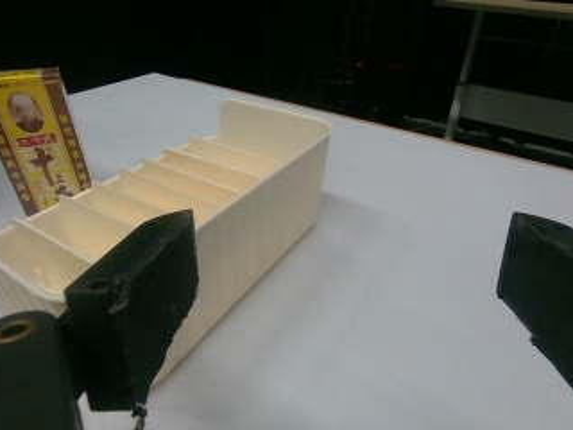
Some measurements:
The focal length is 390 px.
What's the camera's distance to the box seen at (27,135)?
roughly 319 mm
Tell me if the tray seen at (273,180) is beyond 600 mm from the camera. (Y/N)
N
For this image, is the camera closer to the spot at (95,187) or not, when compared with the spot at (550,201)? (Y/N)
Y
Q: distance between the spot at (367,27) and the box seen at (27,135)?
roughly 1954 mm
